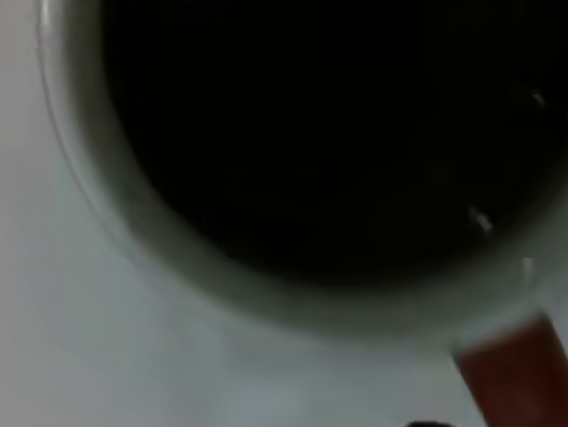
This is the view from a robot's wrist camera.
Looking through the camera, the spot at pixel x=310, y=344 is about 8.8 inches away.
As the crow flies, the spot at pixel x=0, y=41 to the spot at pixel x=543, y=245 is 5.4 inches.
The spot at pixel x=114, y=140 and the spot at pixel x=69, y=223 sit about 1.0 inches from each other.
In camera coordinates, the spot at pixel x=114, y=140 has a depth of 8.2 inches.
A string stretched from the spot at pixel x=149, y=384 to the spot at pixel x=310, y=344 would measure 1.7 inches.
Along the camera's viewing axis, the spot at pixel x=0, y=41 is 8.2 inches out.
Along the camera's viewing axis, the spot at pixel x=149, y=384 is 8.9 inches out.
